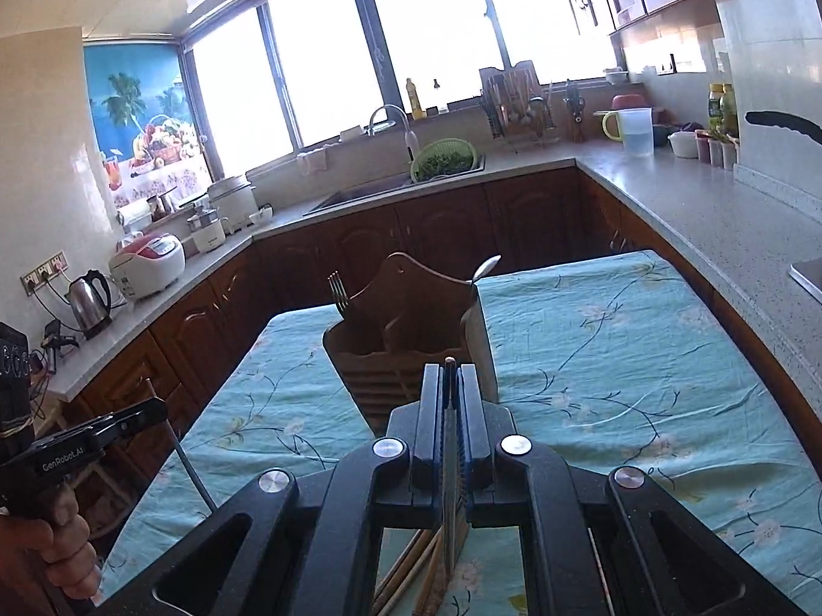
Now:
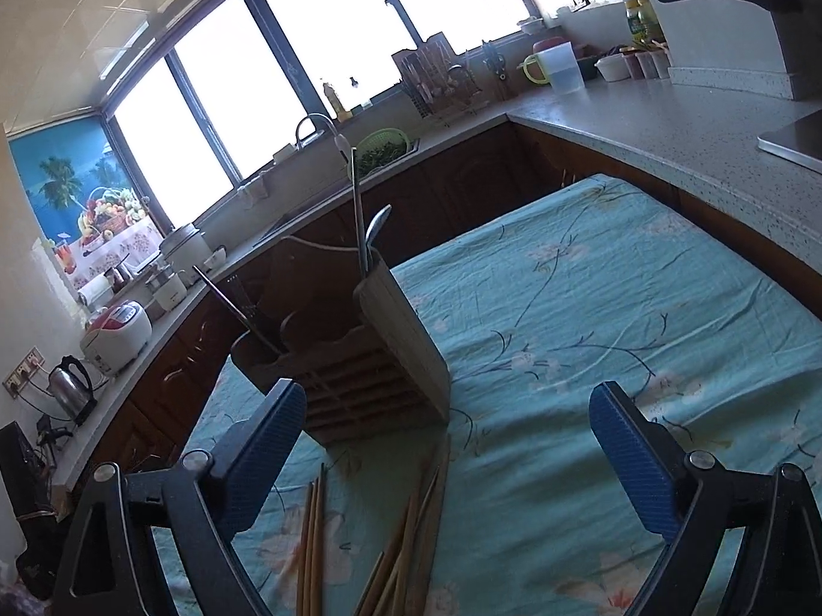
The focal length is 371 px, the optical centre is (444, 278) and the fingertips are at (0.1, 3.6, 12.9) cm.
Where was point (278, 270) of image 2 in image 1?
[384, 278]
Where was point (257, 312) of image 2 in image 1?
[350, 304]
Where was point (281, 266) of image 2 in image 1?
[388, 276]
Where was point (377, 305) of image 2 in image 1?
[472, 332]
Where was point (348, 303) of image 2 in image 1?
[444, 323]
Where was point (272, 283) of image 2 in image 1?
[374, 286]
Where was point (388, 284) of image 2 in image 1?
[479, 316]
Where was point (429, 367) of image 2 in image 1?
[489, 388]
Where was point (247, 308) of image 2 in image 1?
[341, 298]
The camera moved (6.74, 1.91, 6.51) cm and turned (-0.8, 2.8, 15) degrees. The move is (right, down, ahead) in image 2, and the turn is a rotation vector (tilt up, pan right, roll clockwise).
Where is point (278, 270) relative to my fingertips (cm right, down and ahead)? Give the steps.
In image 1: (384, 278)
Lens distortion: too large to triangulate
Depth ≈ 30.1 cm
Right of the camera ≈ -14.5 cm
Down from the camera ≈ -0.7 cm
From the fingertips = (right, down, depth) - fingertips = (-14.5, -0.7, 30.1) - (0.1, 3.6, 12.9) = (-14.6, -4.3, 17.2) cm
Would the fingertips close on that exact spot? no
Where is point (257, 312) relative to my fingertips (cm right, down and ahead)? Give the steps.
In image 1: (350, 304)
Lens distortion: too large to triangulate
Depth ≈ 31.2 cm
Right of the camera ≈ -17.4 cm
Down from the camera ≈ 3.2 cm
From the fingertips = (right, down, depth) - fingertips = (-17.4, 3.2, 31.2) - (0.1, 3.6, 12.9) = (-17.5, -0.4, 18.3) cm
Would the fingertips close on that exact spot? no
